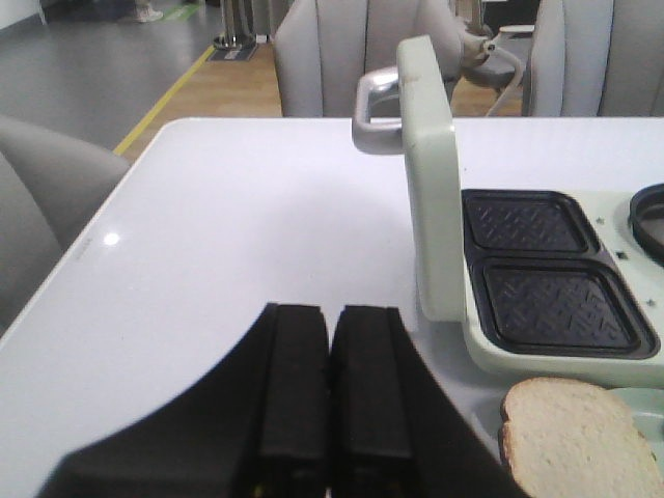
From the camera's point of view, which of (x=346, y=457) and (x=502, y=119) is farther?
(x=502, y=119)

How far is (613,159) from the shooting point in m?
0.79

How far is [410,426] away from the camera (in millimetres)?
78

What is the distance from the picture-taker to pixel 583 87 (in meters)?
1.35

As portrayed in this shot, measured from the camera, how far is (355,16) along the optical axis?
1429 mm

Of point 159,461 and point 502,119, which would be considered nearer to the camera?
point 159,461

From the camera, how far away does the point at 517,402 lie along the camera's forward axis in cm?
39.8

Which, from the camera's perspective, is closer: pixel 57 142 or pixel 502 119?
pixel 57 142

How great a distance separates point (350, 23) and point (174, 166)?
843 mm

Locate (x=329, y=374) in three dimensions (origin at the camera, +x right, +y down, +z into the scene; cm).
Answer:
(-0.1, 2.7, 9.4)

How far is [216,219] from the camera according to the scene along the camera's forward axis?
681mm

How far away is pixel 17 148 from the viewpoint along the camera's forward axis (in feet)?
2.33

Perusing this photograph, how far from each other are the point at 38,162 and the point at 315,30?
906 millimetres

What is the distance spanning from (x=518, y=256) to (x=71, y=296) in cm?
47.5

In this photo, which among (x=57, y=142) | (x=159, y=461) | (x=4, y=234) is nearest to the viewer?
(x=159, y=461)

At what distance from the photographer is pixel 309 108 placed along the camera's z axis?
150.0cm

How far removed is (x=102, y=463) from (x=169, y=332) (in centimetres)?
47.9

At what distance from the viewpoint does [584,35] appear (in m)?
1.30

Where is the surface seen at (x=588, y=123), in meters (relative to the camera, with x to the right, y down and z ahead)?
(0.446, -0.181, 0.899)

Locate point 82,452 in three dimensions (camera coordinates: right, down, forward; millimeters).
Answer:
(-32, 29, 66)

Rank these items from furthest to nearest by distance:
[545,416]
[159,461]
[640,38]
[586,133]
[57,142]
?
[640,38] > [586,133] > [57,142] > [545,416] > [159,461]

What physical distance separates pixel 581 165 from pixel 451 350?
1.448 feet

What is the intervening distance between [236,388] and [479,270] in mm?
441
